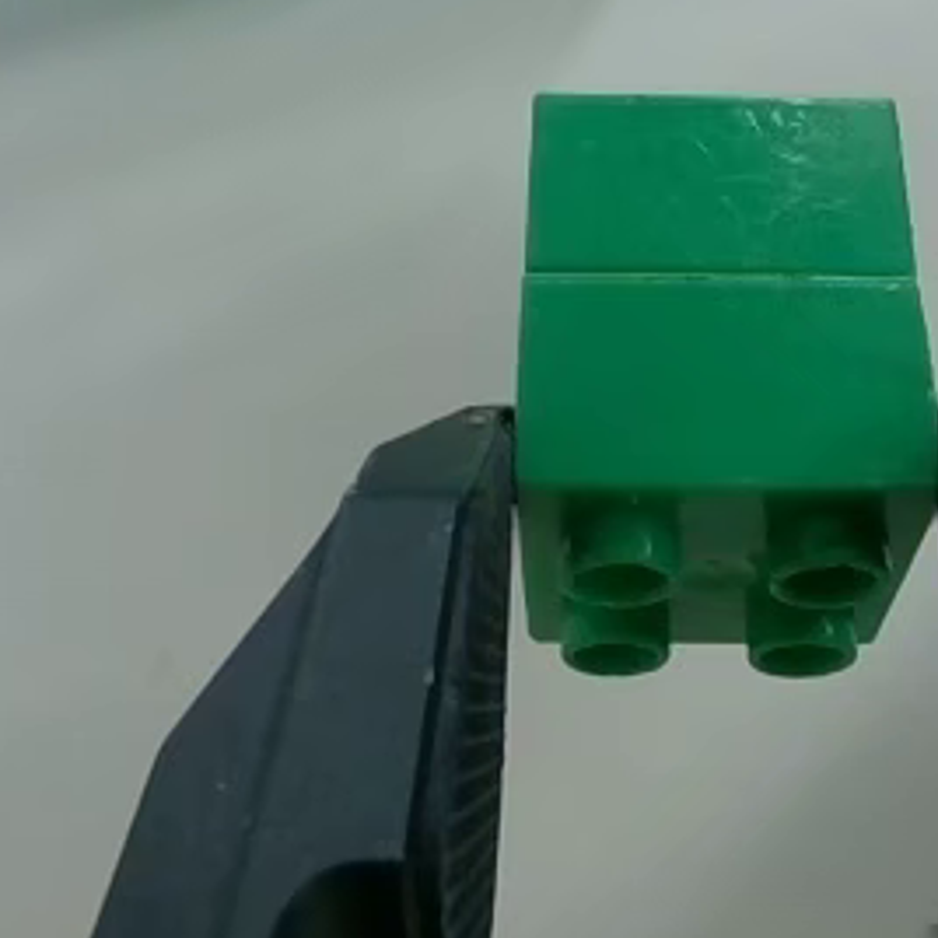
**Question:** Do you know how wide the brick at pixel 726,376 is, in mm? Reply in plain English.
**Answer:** The brick at pixel 726,376 is approximately 29 millimeters in width.

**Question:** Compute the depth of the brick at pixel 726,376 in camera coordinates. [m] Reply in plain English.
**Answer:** From where the picture was taken, the brick at pixel 726,376 is about 0.097 meters away.

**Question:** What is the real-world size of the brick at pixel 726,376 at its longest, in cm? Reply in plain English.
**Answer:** The estimated length of the brick at pixel 726,376 is 4.3 centimeters.

